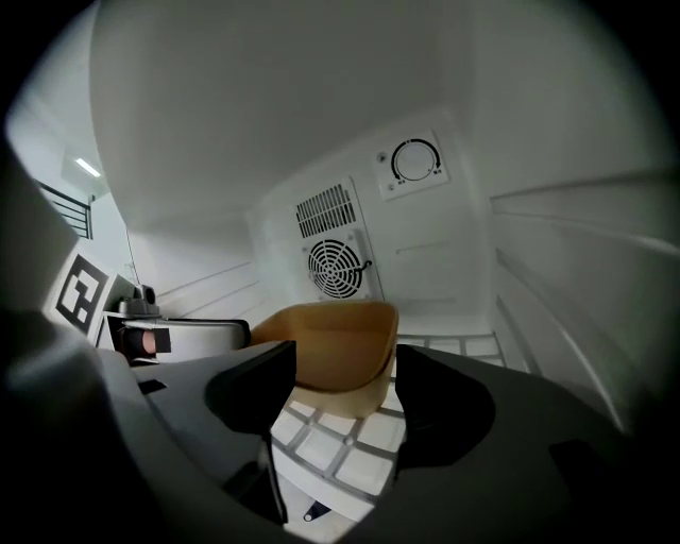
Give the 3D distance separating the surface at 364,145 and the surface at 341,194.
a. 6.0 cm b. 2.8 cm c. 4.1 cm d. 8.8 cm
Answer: a.
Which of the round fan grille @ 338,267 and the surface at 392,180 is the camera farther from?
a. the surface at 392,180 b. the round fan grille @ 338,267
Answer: b.
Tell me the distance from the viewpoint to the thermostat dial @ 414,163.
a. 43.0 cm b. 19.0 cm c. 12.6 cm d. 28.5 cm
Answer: c.
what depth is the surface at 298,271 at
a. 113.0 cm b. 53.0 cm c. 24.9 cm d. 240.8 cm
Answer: c.
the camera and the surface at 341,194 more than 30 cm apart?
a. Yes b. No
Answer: b.
